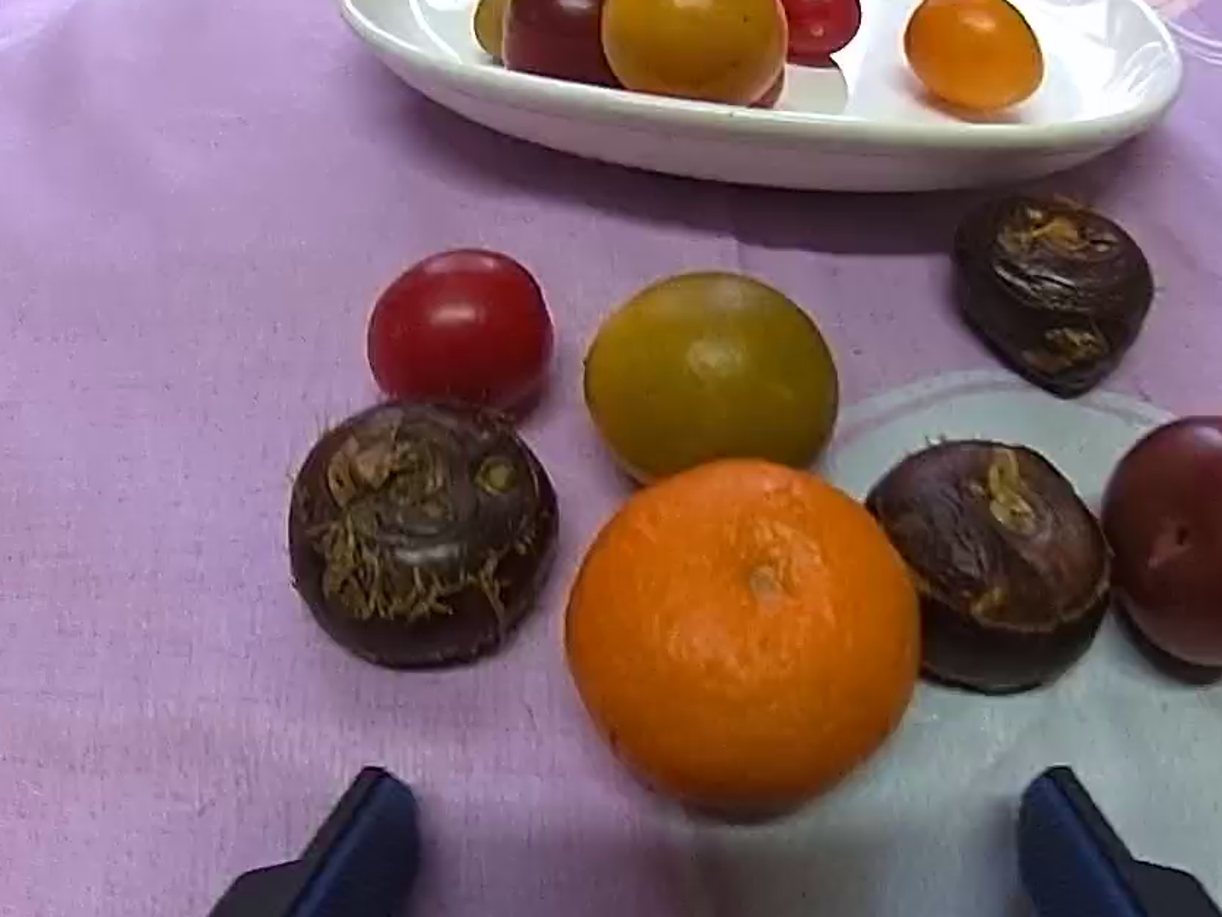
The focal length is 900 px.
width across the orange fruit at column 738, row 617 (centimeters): 4.2
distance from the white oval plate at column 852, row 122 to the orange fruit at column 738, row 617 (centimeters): 10.8
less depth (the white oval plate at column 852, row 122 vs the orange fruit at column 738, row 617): orange fruit
